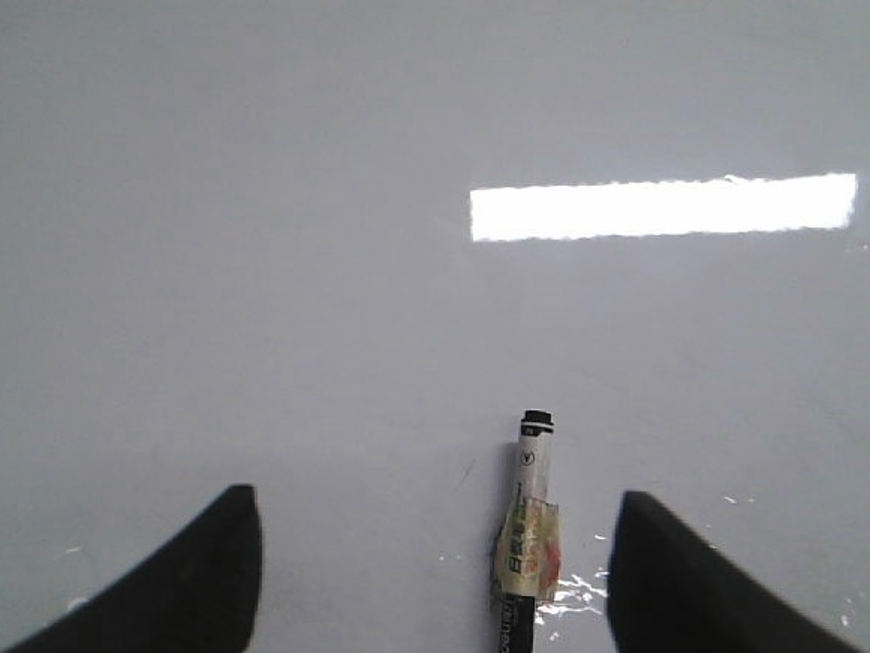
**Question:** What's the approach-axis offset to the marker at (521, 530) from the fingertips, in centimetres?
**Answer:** approximately 16.8 centimetres

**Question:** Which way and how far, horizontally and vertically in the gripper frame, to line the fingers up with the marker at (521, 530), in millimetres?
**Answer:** right by 38 millimetres, then down by 120 millimetres

